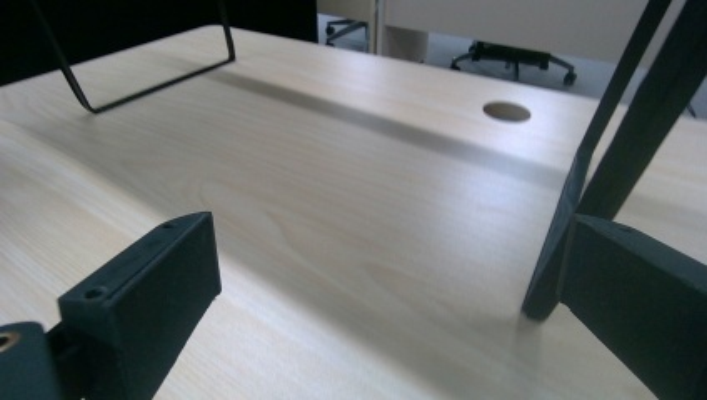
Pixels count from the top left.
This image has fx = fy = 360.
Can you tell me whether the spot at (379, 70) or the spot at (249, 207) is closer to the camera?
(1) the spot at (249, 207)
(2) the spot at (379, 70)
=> 1
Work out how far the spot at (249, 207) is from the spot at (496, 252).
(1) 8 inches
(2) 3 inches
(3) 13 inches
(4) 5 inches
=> 1
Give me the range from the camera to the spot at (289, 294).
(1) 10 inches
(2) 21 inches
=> 1
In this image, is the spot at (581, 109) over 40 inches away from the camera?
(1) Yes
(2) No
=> 2
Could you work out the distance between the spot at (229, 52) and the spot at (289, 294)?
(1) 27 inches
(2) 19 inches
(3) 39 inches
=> 2
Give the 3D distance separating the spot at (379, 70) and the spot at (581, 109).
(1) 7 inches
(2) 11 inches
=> 2
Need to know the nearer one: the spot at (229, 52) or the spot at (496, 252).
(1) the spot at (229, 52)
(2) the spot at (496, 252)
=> 2
